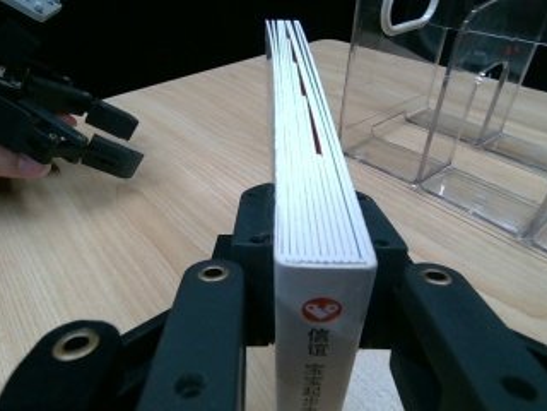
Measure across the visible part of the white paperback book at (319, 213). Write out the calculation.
True size ≈ 1.8 cm
Endpoints: (274, 215), (361, 213)
Size in pixels = sqrt((361 - 274)^2 + (215 - 213)^2) = 87 px
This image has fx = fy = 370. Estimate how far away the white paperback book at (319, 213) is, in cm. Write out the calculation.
Depth = focal length * true size / size in pixels = 370 * 1.8 / 87 = 7.7 cm
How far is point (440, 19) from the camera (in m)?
0.332
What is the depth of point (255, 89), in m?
0.459
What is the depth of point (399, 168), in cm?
31.0
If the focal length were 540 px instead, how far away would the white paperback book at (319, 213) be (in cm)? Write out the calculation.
Depth = focal length * true size / size in pixels = 540 * 1.8 / 87 = 11.2 cm
